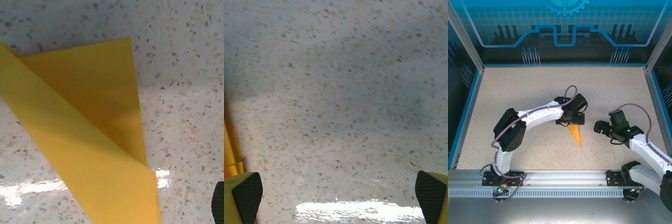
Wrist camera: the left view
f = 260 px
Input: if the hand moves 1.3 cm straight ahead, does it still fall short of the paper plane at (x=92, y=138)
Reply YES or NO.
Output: YES
